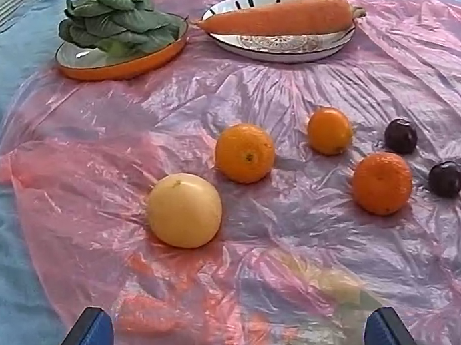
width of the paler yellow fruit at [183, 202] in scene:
4.9 centimetres
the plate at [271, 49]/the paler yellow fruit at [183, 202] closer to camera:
The paler yellow fruit
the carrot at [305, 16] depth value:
43.7 centimetres
